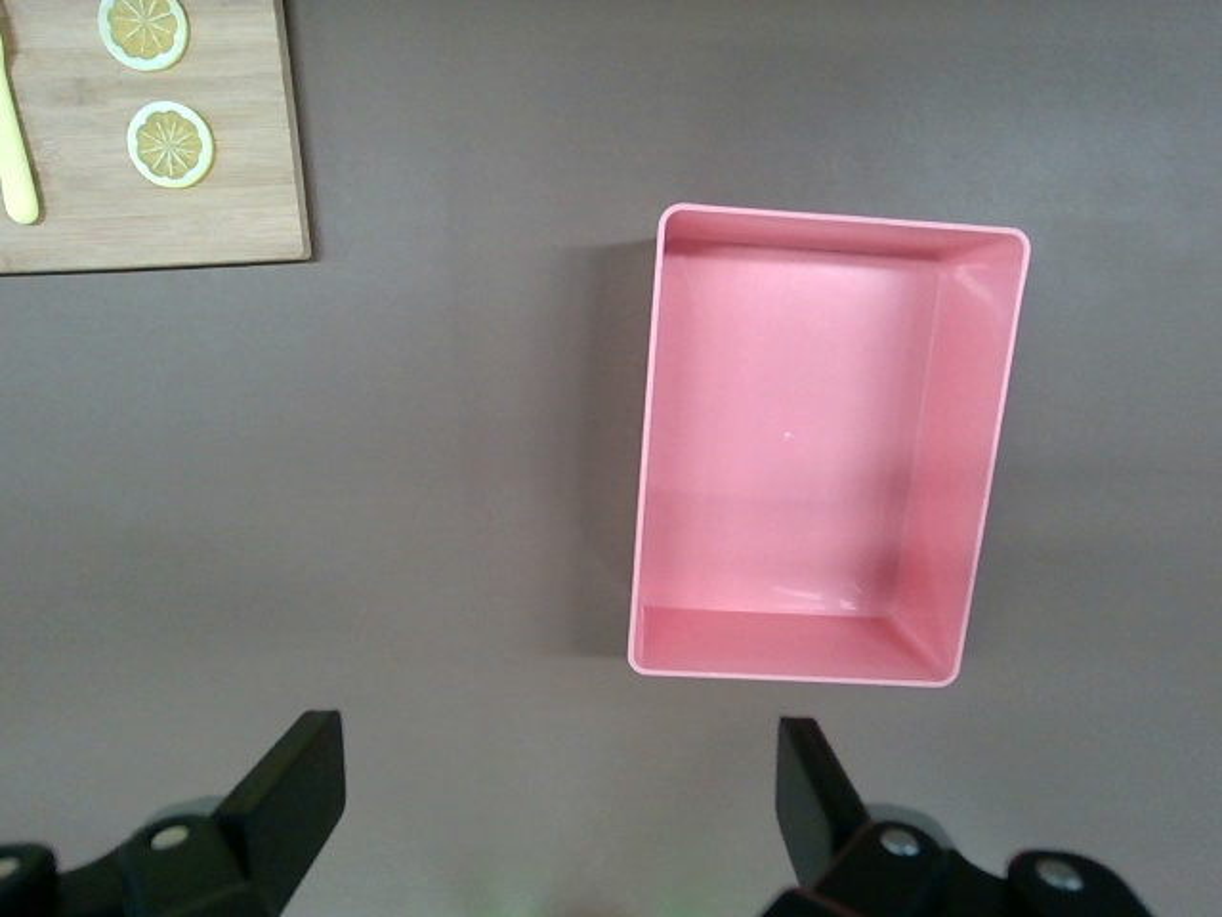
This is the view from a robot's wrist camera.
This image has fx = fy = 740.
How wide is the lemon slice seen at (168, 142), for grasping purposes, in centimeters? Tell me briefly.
About 5.9 cm across.
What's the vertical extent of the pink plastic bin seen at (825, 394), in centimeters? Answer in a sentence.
It stands 9.1 cm high.
